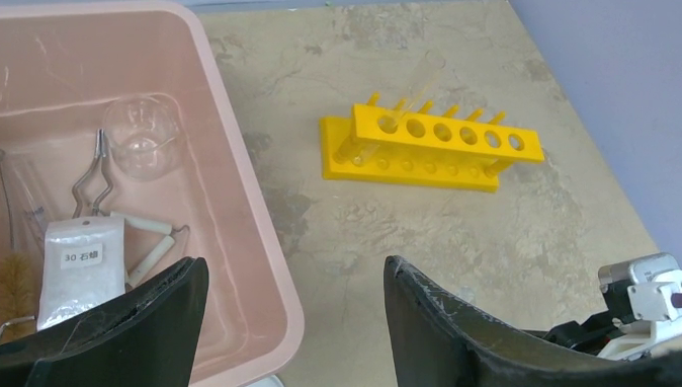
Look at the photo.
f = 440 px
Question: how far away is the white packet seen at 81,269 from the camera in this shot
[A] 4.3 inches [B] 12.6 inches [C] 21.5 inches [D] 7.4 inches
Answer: B

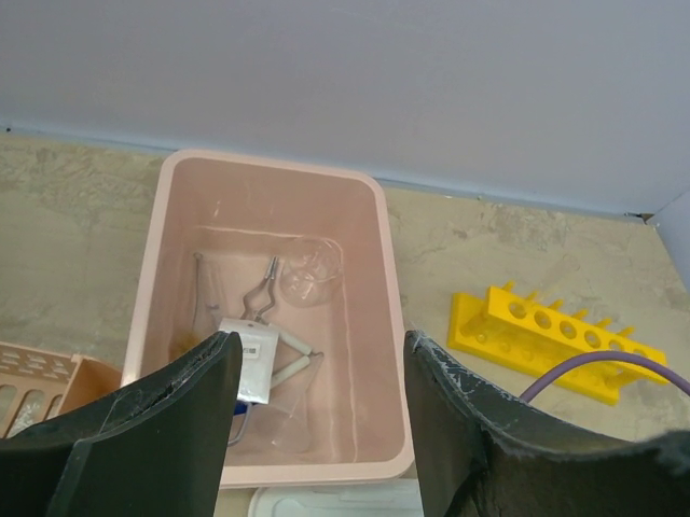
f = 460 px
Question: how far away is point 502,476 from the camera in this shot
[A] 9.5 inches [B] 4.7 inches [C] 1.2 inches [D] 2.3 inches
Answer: D

